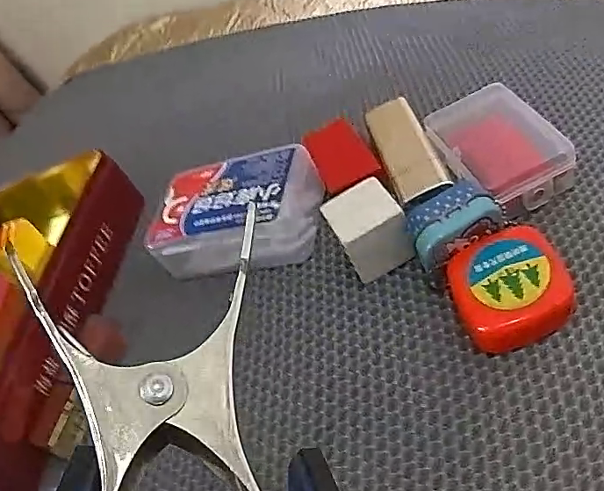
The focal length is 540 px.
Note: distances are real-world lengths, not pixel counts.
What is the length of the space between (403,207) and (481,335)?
0.079 m

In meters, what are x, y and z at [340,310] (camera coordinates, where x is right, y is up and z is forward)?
(0.019, -0.032, 0.267)

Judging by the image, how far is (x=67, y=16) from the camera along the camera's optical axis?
0.773 metres

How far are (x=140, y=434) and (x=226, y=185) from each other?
21.6 centimetres

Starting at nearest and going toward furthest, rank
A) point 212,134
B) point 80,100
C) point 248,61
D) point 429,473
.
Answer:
point 429,473 < point 212,134 < point 248,61 < point 80,100

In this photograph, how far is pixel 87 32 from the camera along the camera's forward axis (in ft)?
2.602

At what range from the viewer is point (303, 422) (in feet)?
0.766

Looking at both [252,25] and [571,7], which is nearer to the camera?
[571,7]

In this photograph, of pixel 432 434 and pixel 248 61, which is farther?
pixel 248 61

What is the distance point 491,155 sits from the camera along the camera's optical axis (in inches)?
10.20

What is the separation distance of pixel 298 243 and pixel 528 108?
0.484 feet

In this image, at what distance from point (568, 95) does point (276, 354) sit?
9.29 inches

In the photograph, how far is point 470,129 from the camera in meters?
0.278

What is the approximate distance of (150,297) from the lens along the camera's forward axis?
1.083 feet

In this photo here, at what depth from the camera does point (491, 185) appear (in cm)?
24.7

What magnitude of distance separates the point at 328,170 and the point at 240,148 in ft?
0.357

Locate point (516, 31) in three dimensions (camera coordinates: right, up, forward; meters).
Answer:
(0.164, 0.160, 0.358)

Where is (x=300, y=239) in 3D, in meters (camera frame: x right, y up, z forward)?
(-0.001, 0.003, 0.291)

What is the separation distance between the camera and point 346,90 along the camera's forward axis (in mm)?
390

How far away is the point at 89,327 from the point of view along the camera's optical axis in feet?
1.026

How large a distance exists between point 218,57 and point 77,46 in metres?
0.452

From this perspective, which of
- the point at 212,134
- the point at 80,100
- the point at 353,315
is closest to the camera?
the point at 353,315

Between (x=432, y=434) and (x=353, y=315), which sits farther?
(x=353, y=315)
